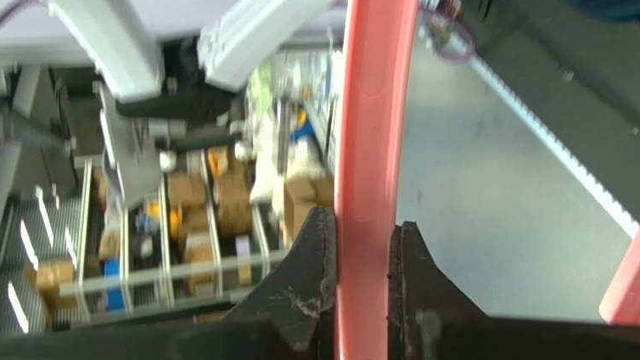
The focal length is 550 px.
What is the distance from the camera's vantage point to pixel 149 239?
440.0 cm

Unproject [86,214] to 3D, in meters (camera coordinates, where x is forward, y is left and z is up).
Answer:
(4.328, 1.746, -0.253)

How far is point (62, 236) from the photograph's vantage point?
4364 mm

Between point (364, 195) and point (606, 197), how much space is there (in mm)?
332

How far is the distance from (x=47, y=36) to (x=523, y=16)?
663 mm

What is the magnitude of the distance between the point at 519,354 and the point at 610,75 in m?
0.396

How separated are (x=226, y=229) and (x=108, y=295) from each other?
979 mm

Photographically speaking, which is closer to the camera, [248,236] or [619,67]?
[619,67]

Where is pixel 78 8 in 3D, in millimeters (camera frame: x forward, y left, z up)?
(499, 211, 152)

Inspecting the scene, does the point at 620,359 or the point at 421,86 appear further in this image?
the point at 421,86

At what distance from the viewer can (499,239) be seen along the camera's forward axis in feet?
1.748

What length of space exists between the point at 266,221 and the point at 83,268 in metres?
1.405

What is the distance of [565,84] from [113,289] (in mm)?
4351

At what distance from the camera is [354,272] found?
98 mm

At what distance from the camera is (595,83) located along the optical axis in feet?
1.252

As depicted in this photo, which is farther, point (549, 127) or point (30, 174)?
point (30, 174)

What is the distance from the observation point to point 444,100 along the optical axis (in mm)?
616

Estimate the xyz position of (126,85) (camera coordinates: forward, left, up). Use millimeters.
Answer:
(602, 204, 102)

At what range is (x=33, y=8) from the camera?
779 mm

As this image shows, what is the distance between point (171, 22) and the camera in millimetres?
875

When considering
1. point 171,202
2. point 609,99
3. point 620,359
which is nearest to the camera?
point 620,359

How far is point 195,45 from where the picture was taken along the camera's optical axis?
0.649 m

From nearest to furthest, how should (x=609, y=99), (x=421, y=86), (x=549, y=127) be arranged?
(x=609, y=99) < (x=549, y=127) < (x=421, y=86)
